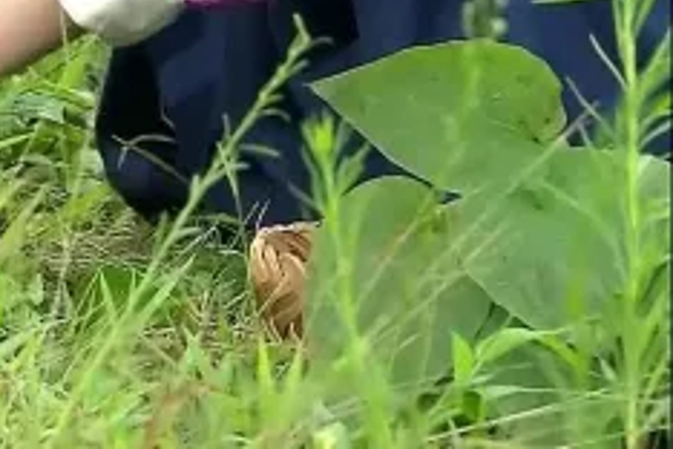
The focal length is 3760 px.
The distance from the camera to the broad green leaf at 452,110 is 7 feet.
